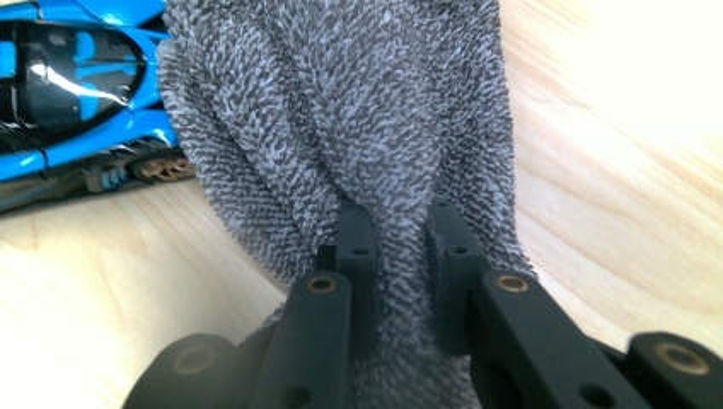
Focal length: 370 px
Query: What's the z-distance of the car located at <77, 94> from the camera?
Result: about 11.2 centimeters
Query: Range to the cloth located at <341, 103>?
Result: about 9.1 centimeters
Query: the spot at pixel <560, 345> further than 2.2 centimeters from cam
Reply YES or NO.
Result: YES
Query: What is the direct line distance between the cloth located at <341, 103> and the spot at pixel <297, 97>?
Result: about 1.2 centimeters
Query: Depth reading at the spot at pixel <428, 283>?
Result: about 8.5 centimeters
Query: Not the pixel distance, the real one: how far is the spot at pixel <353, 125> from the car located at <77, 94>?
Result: about 8.9 centimeters
